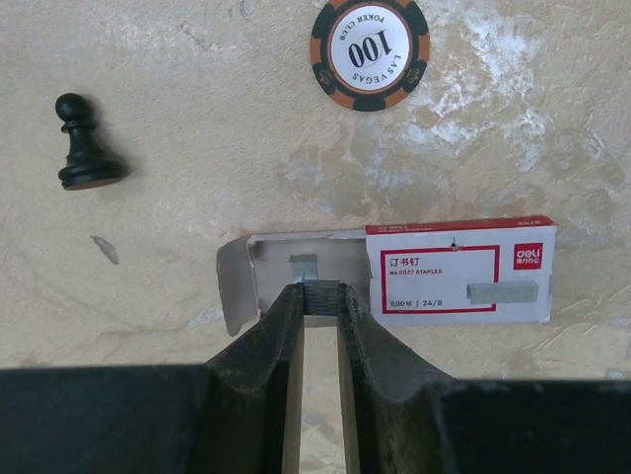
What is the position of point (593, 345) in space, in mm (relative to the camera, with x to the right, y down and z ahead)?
(116, 45, 174)

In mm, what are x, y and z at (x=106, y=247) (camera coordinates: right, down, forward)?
(-86, 4, 177)

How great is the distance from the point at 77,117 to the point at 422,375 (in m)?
0.145

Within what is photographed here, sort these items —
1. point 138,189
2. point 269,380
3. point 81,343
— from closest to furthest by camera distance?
1. point 269,380
2. point 138,189
3. point 81,343

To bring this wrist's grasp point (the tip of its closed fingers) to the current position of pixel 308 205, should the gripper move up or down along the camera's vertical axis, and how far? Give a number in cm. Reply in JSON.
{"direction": "up", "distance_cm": 4.0}

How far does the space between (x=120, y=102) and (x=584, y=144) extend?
167mm

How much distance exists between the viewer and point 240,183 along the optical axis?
0.536 ft

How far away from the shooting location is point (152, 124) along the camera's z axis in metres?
0.159

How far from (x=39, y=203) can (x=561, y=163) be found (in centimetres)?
20.1

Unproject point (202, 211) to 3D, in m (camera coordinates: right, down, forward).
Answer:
(-0.044, -0.010, 0.168)

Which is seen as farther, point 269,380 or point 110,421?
point 269,380

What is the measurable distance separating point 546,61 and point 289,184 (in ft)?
0.320

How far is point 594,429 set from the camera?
0.030 meters

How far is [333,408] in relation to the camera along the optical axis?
0.195m

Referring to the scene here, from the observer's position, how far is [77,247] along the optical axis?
0.584ft

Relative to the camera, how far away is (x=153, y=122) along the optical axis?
0.520 ft

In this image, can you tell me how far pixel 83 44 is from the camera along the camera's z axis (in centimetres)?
15.1

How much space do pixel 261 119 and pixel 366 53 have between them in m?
0.043

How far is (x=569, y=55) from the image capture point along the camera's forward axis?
14.0 centimetres

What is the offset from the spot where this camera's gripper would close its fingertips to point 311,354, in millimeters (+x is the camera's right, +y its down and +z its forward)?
(-4, 23, 39)

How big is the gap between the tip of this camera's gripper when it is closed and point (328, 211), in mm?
41

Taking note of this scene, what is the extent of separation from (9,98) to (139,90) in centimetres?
5.0

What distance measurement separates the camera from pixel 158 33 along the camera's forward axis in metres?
0.148

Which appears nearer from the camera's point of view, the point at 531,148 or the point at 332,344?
the point at 531,148

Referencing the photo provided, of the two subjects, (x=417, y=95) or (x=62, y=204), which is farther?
(x=62, y=204)

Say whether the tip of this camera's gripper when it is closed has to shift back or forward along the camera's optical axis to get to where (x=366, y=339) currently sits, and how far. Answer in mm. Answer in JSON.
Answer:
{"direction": "back", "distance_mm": 54}

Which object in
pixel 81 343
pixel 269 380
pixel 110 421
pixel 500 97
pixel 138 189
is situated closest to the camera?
pixel 110 421
